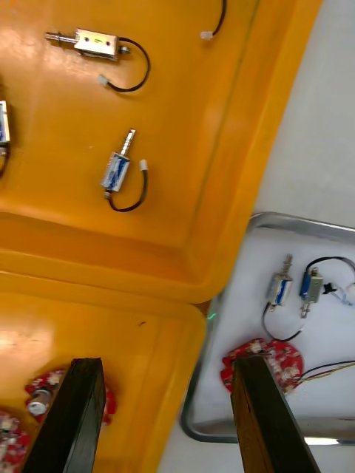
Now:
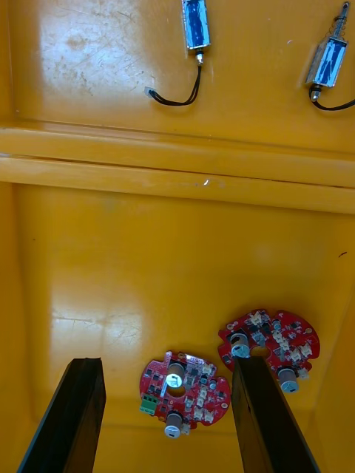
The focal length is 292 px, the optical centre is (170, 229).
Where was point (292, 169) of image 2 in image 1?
[46, 267]
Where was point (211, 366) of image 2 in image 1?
[13, 420]
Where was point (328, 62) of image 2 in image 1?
[114, 172]
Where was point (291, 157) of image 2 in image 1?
[45, 257]
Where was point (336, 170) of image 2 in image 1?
[85, 272]
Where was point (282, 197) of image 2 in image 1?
[39, 289]
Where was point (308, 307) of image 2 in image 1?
[111, 367]
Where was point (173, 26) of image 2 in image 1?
out of view
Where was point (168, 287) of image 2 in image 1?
out of view
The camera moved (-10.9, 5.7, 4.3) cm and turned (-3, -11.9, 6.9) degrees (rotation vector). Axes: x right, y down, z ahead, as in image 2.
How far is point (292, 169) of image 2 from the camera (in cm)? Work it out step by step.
In image 1: (46, 267)
Lens distortion: small
With the camera's turn undone = (46, 267) rotated by (3, 11.9, -6.9) degrees = (117, 260)
Shift in x = 117 - 292 = -175 px
Pixels from centre = 117 - 170 = -53 px
Depth = (focal length * move right - pixels from centre * move ahead) / shift = (292 * (-10.9) - (-53) * 4.3) / (-175) = (-3182.8 - (-227.9)) / (-175) = -2954.9 / (-175) = 16.9 cm
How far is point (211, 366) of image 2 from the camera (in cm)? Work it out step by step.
In image 1: (13, 420)
Lens distortion: small
With the camera's turn undone = (13, 420) rotated by (3, 11.9, -6.9) degrees = (108, 398)
Shift in x = 108 - 211 = -103 px
Pixels from centre = 108 - 170 = -62 px
Depth = (focal length * move right - pixels from centre * move ahead) / shift = (292 * (-10.9) - (-62) * 4.3) / (-103) = (-3182.8 - (-266.6)) / (-103) = -2916.2 / (-103) = 28.3 cm
